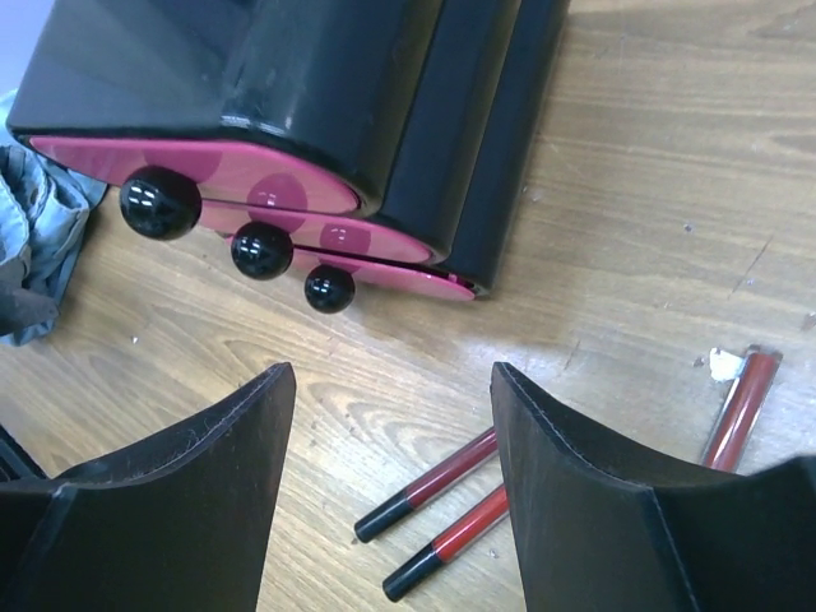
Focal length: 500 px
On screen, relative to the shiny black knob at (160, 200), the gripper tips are lower.
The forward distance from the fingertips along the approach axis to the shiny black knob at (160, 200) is 7.7 cm.
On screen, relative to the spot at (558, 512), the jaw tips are higher.
